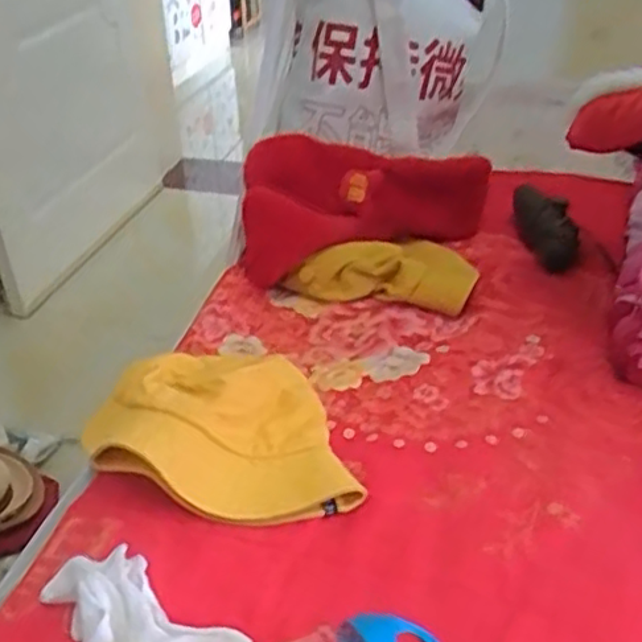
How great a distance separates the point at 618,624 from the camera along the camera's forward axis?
50.7cm

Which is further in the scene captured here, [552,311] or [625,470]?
[552,311]

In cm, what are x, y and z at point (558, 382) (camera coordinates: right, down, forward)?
(21.3, 5.6, 70.9)

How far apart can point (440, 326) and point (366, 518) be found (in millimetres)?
252

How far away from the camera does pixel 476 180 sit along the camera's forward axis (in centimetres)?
88.5

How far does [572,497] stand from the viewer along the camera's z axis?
595 mm

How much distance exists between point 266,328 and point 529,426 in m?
0.277

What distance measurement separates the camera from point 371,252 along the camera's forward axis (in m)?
0.825

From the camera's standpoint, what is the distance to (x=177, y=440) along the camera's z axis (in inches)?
23.87

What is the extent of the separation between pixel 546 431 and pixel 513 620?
0.618ft

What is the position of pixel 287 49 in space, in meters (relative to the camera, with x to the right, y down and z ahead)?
(-0.040, -0.309, 0.944)

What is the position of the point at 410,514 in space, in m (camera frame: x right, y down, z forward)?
(0.069, 0.149, 0.591)

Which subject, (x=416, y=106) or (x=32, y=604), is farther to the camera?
(x=416, y=106)

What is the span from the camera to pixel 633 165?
98.3cm

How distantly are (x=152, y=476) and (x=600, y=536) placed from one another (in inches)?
13.17

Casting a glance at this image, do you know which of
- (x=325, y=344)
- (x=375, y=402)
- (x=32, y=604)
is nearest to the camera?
(x=32, y=604)

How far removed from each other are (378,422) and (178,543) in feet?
0.667

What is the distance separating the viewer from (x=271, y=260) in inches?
32.61

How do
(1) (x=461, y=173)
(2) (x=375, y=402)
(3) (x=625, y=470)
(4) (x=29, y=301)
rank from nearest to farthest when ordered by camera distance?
(3) (x=625, y=470)
(2) (x=375, y=402)
(1) (x=461, y=173)
(4) (x=29, y=301)

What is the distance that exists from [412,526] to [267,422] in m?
0.152

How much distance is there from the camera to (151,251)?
1.890m

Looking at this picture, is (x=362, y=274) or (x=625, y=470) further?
(x=362, y=274)

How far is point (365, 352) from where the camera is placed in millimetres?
753
